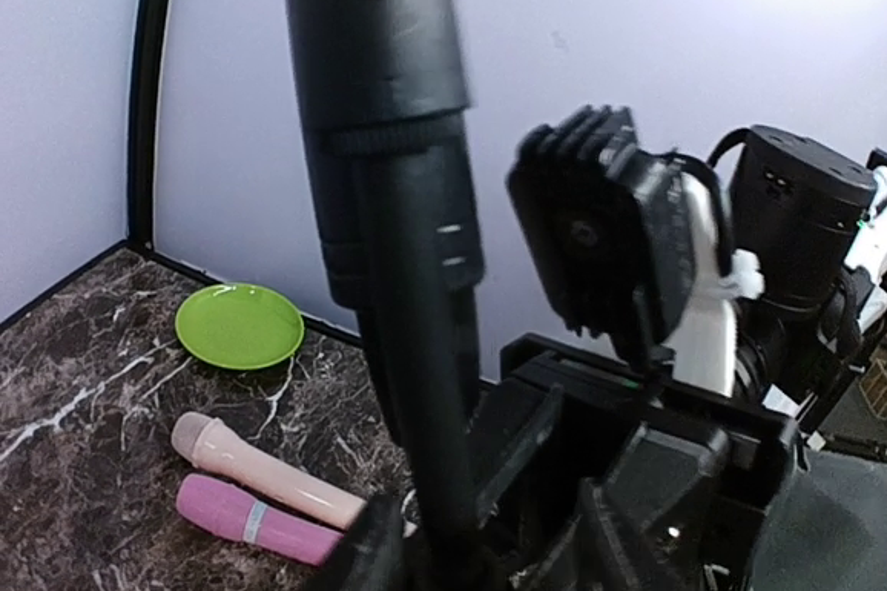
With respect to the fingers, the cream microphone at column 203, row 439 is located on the left.
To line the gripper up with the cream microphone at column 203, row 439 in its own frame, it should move 23.2 cm to the left and 22.1 cm down.
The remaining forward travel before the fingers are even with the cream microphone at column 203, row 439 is 20.9 cm.
